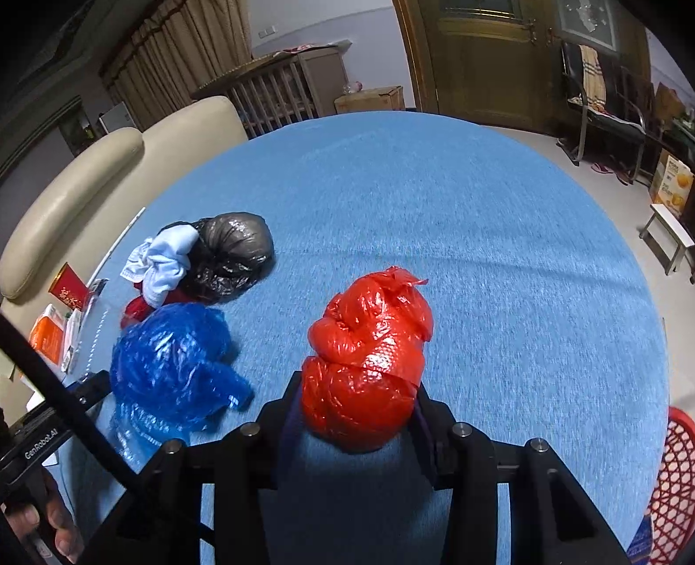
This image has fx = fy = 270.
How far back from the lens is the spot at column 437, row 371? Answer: 0.125 metres
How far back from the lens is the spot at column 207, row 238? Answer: 0.184 metres
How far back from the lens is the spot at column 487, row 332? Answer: 0.130 metres
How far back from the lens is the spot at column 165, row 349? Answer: 0.106 metres
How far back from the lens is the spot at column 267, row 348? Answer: 0.160 metres
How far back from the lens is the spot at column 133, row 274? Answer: 0.180 metres
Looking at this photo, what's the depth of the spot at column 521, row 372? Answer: 0.110 metres
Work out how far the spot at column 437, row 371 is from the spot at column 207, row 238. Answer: 0.181 metres
